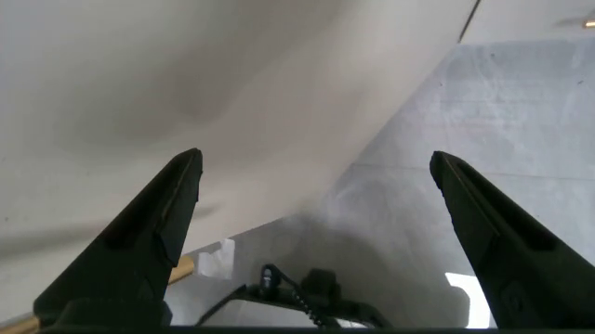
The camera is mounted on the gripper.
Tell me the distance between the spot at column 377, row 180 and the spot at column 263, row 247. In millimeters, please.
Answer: It comes to 335 millimeters.
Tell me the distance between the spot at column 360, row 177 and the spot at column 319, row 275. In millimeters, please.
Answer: It comes to 244 millimeters.
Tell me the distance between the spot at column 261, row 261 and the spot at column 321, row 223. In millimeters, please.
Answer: It comes to 189 millimeters.
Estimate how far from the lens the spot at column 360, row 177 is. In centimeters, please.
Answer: About 71.8 centimeters from the camera.
